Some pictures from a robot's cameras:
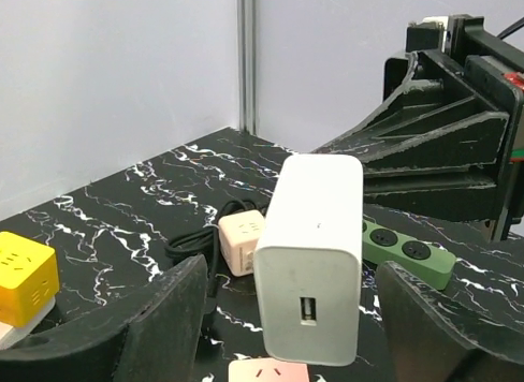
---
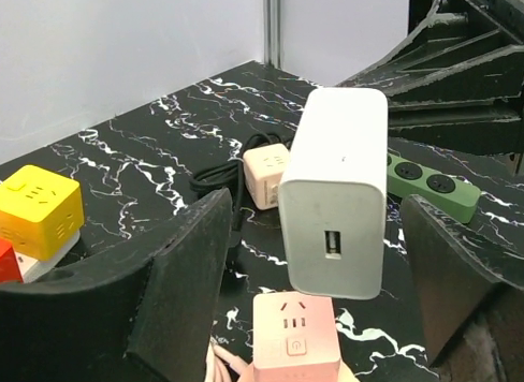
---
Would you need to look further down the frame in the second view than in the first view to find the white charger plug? no
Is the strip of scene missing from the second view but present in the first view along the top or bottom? top
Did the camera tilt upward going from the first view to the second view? no
